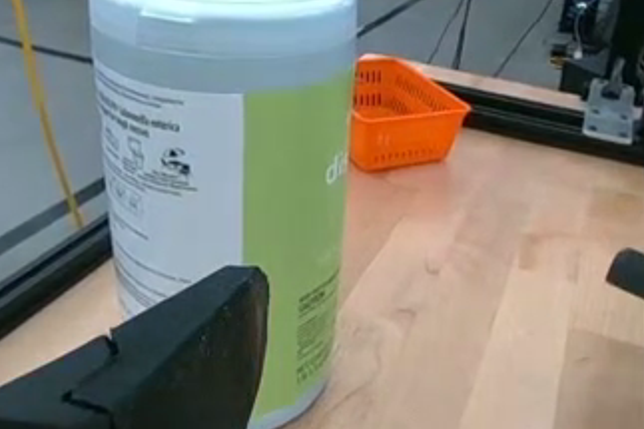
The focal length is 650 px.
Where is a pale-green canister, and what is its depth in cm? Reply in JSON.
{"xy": [222, 178], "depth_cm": 24.7}
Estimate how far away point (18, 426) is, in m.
0.047
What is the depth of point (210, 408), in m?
0.081
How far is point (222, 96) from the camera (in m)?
0.232
